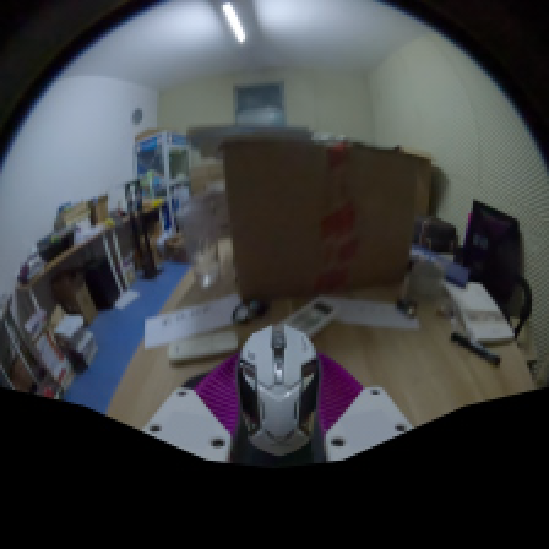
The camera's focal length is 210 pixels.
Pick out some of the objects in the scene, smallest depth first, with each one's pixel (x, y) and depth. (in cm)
1. white remote control: [221, 341], 32.6 cm
2. white remote control: [317, 314], 36.9 cm
3. large cardboard box: [307, 219], 37.6 cm
4. white paper sheet: [363, 312], 38.9 cm
5. clear plastic container: [425, 280], 40.3 cm
6. white paper sheet: [214, 314], 41.1 cm
7. clear plastic container: [197, 221], 44.5 cm
8. white display cabinet: [162, 160], 255.1 cm

